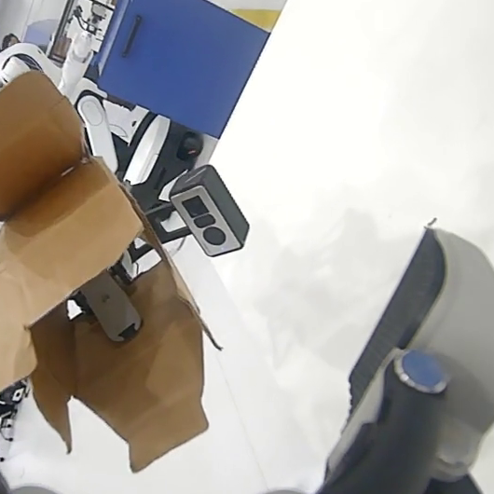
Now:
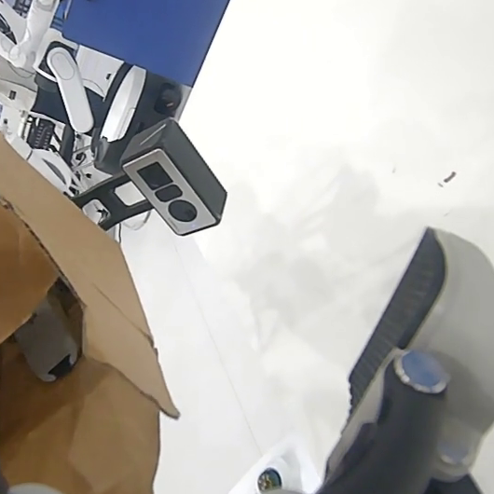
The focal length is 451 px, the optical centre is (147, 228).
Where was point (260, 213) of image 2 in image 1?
[279, 247]
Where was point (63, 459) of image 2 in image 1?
[139, 398]
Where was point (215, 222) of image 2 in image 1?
[240, 246]
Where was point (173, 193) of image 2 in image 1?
[208, 221]
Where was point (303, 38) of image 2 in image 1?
[318, 101]
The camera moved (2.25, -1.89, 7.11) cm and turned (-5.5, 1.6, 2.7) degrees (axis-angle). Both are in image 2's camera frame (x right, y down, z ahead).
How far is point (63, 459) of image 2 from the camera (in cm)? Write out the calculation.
Match in image 1: (139, 398)
Lens distortion: too large to triangulate
Depth by eye ~ 15.5 cm
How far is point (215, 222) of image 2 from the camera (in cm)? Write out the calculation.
Match in image 1: (240, 246)
Lens distortion: small
Without the rotation = (240, 246) rotated by (5.5, -1.6, -2.7) degrees = (227, 199)
Shift in y = 199 - 222 = -23 px
Pixels from centre = 199 - 228 = -29 px
Depth = (focal length * move down - pixels from centre * move ahead) / shift = (451 * (-1.89) - (-29) * 7.11) / (-23) = (-852.39 - (-206.19)) / (-23) = -646.2 / (-23) = 28.1 cm
